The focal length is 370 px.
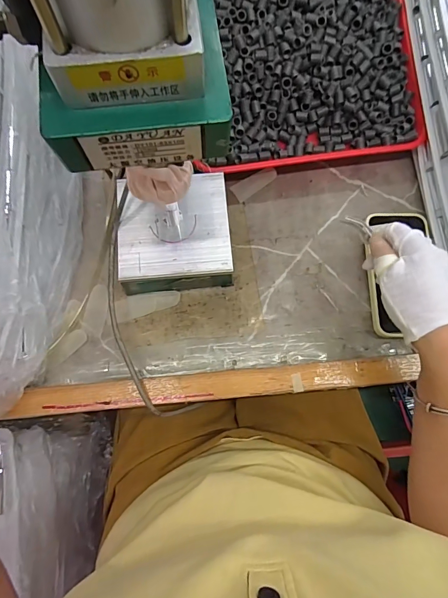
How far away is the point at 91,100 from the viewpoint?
0.620 ft

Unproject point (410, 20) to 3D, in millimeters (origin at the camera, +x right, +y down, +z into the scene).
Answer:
(235, -351, 469)

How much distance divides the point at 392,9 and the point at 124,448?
2.148ft

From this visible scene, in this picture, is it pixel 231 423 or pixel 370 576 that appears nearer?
pixel 370 576

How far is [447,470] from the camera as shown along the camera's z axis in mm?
312

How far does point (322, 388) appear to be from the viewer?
392mm

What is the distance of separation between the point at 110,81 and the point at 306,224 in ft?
1.05

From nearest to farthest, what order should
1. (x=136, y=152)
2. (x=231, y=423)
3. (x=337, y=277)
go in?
(x=136, y=152)
(x=337, y=277)
(x=231, y=423)

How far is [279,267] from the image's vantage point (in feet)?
1.47

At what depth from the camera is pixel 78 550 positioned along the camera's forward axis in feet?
1.71

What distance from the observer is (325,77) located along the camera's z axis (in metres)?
0.46

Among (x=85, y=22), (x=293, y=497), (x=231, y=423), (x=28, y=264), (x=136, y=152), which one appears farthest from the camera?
(x=231, y=423)

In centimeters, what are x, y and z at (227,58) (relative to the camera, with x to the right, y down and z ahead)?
(0.4, -28.7, 44.5)

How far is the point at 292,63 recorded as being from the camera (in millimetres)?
450

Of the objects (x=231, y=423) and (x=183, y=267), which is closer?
(x=183, y=267)

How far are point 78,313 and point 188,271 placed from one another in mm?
139

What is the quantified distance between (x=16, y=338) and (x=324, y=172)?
40.6 cm

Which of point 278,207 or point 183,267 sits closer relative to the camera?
point 183,267

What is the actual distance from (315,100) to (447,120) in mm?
152

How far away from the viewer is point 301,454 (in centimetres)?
42.1

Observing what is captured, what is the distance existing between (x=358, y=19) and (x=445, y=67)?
0.413 feet

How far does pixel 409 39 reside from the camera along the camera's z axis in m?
0.47

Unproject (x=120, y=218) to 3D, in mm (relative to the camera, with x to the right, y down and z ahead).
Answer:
(-111, -87, 401)
